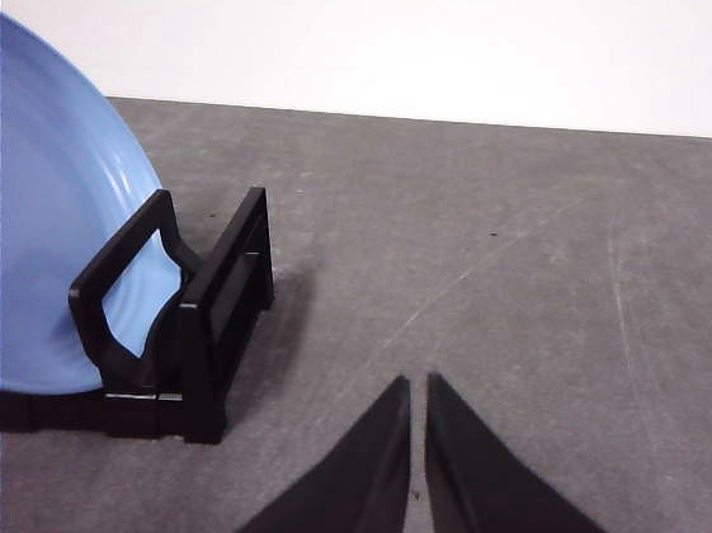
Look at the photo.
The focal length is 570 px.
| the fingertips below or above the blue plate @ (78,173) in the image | Below |
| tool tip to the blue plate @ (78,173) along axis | 21.6cm |
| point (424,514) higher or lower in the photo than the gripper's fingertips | Lower |
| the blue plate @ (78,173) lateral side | Left |
